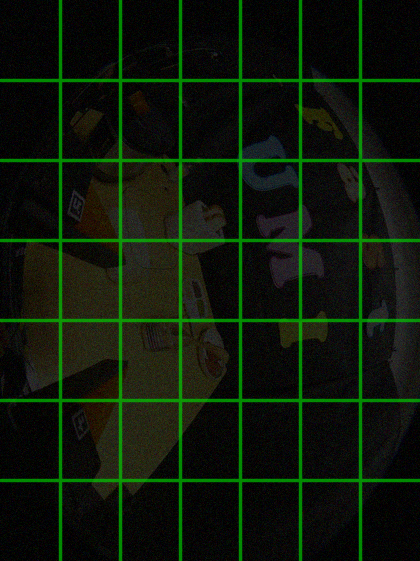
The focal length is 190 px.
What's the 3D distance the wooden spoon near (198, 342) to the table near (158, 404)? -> Approximately 202 millimeters.
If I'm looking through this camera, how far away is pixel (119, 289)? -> Approximately 383 millimeters.
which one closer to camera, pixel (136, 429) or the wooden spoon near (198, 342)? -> Pixel (136, 429).
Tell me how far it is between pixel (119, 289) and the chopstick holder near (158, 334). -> Approximately 148 millimeters.
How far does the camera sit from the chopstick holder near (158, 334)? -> Approximately 398 millimeters.
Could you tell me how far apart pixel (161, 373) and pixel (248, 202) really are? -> Approximately 822 millimeters.
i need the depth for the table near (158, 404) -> Approximately 377 millimeters.
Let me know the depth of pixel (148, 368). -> Approximately 396 millimeters.
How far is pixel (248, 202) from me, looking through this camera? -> Approximately 840 millimeters.
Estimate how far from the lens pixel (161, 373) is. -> Approximately 431 millimeters.
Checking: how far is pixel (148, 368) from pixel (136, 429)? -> Approximately 154 millimeters.
